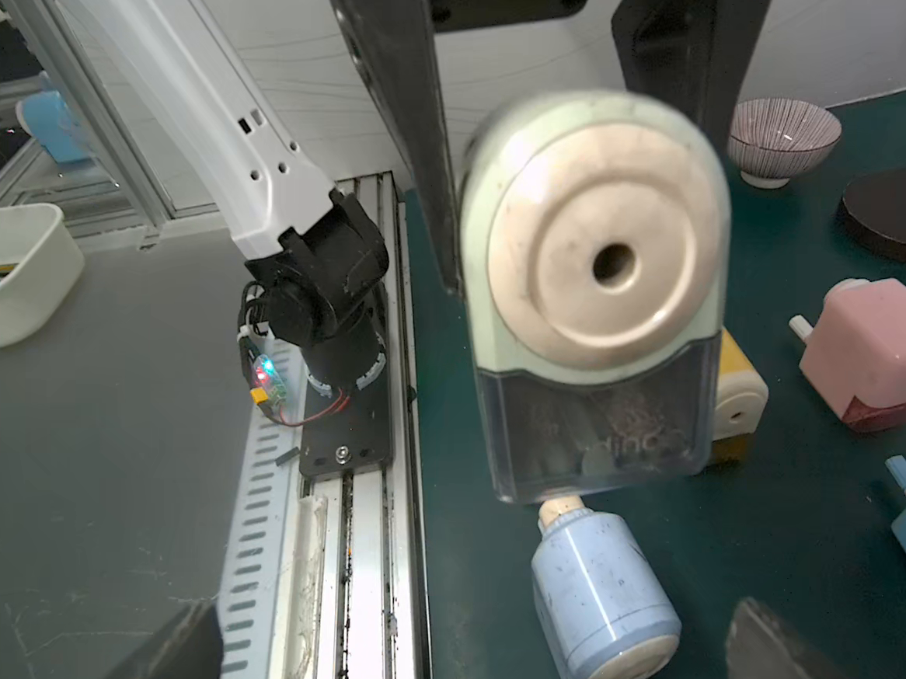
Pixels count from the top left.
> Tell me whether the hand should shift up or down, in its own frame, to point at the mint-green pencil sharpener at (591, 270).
The gripper should go up.
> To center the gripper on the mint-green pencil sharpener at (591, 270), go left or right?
I'm going with right.
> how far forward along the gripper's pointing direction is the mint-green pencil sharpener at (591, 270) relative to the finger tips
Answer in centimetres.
Approximately 2.6 centimetres.
